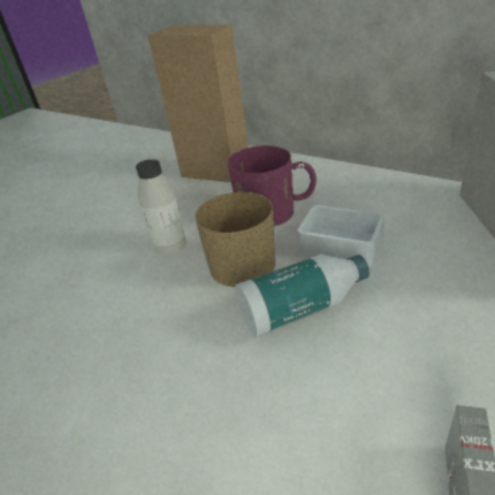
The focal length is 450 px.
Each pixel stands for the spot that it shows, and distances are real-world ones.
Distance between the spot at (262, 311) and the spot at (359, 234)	22 cm
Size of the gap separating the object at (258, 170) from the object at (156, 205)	8 cm
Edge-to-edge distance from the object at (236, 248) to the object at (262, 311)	4 cm
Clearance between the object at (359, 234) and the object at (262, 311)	3 cm
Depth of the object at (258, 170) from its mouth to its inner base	9 cm
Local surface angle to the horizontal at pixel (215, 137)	90 deg
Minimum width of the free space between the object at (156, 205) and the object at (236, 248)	5 cm
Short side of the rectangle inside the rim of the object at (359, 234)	6 cm
